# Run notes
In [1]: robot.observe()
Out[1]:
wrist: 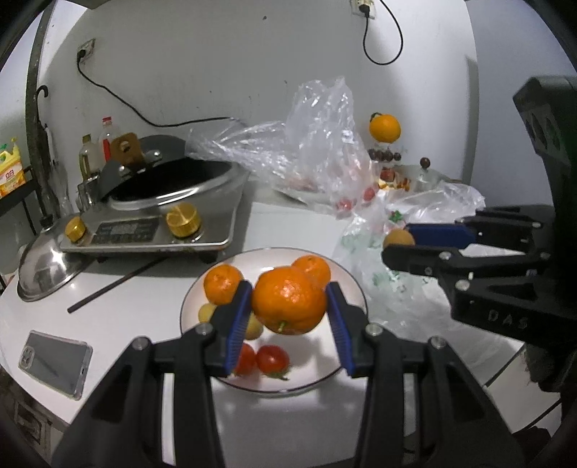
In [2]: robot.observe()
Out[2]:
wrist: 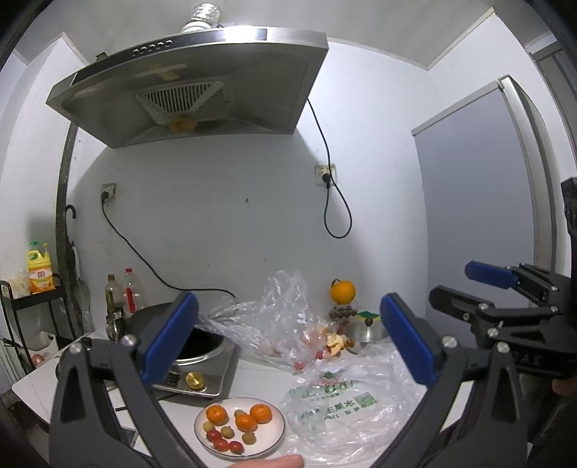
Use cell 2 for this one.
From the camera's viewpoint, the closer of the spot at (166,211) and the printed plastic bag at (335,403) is the printed plastic bag at (335,403).
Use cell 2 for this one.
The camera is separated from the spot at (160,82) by 47.9 centimeters.
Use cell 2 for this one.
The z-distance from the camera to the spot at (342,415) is 33.8 centimeters.
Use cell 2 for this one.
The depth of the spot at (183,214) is 82.9 centimeters.
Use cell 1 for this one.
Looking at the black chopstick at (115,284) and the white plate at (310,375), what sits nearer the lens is the white plate.
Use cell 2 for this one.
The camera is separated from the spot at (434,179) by 68.8 centimeters.
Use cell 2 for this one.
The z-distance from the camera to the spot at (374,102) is 97.9 centimeters.
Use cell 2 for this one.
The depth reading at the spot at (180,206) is 82.8 centimeters.
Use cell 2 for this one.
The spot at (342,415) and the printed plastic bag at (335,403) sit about 4.8 centimeters from each other.
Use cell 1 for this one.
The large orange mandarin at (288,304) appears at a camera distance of 10.0 centimeters.
